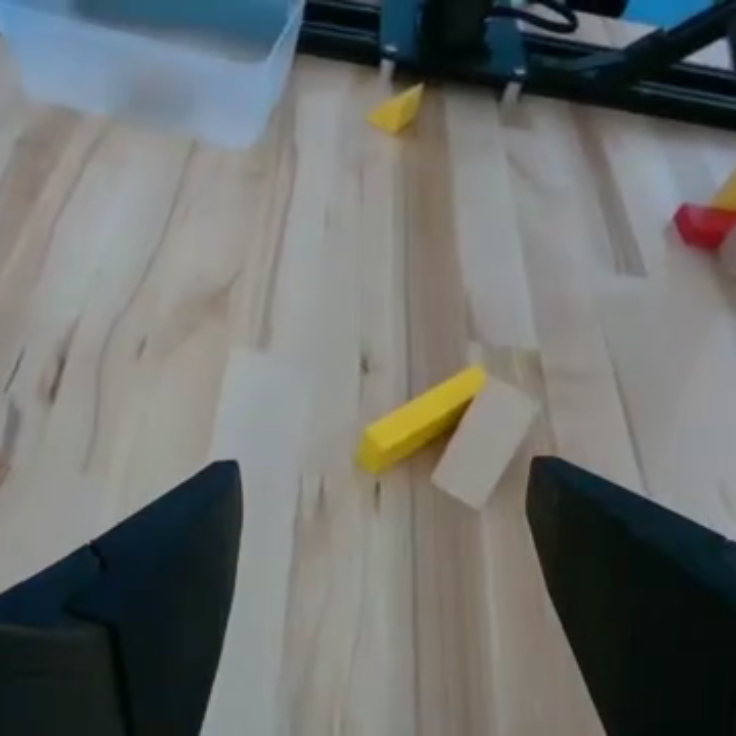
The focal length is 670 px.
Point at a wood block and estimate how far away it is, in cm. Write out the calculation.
Position in the image: (485, 442)
Edge pixels: (453, 495), (518, 388)
Size in the image = sqrt((518 - 453)^2 + (495 - 388)^2) = 125 px
Actual size ≈ 5.9 cm
Distance from the camera = focal length * actual size / size in the image = 670 * 5.9 / 125 = 31.6 cm
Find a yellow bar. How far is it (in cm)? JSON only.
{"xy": [420, 416], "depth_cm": 31.4}
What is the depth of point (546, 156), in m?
0.51
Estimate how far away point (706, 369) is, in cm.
39.6
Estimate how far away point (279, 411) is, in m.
0.33
